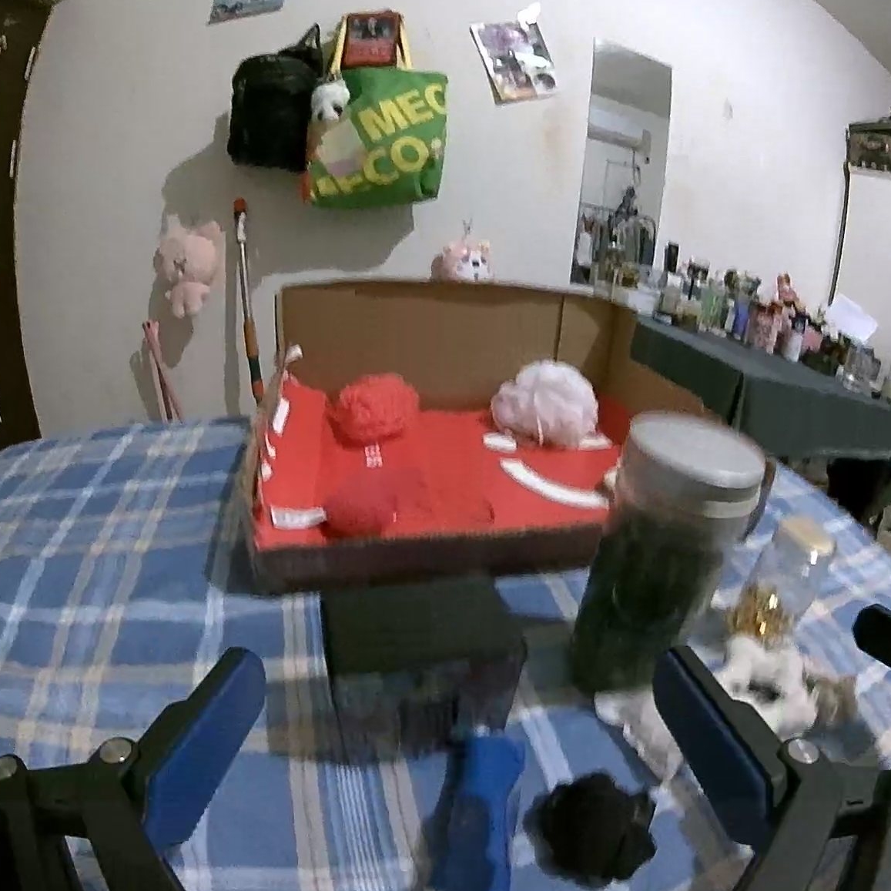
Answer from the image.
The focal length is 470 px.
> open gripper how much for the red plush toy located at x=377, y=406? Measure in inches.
Best guess: 3.2 inches.
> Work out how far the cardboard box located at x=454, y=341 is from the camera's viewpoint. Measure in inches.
Roughly 17.8 inches.
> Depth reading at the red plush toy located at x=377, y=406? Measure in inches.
I'd estimate 15.5 inches.
